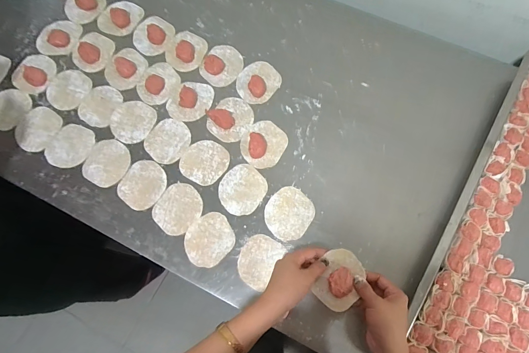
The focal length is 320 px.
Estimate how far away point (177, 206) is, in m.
0.548
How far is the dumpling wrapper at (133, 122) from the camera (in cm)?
59.1
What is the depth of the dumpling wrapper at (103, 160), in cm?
57.4
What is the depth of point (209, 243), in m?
0.530
